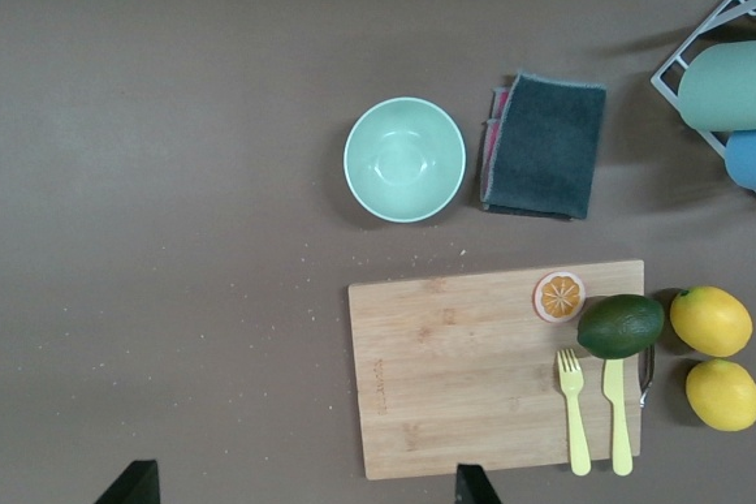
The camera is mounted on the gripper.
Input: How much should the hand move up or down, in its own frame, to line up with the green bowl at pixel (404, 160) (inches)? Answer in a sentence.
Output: The TCP, moving up or down in the tool frame to center on the green bowl at pixel (404, 160), needs to go 6.1 inches up.
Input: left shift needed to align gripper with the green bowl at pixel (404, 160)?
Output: Nope
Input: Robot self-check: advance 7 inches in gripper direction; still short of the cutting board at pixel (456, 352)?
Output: Yep
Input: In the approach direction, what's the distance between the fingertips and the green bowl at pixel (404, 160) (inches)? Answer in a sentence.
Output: Moving straight along its axis, the tool tip reaches the level of the green bowl at pixel (404, 160) after 15.4 inches.
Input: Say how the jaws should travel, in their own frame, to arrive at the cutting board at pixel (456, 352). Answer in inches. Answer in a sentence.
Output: Using the gripper's own axes, the move from the fingertips to the cutting board at pixel (456, 352) is 5.5 inches to the right, 2.2 inches down and 15.9 inches forward.
